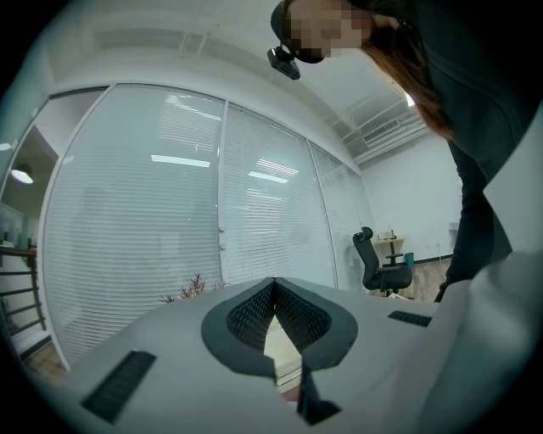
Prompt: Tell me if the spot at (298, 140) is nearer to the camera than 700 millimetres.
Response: no

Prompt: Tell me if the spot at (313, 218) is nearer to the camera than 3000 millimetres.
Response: yes

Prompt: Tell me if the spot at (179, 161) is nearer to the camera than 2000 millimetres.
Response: yes

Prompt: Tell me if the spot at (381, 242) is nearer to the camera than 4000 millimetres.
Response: yes

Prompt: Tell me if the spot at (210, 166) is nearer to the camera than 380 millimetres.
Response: no

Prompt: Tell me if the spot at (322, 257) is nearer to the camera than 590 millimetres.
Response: no

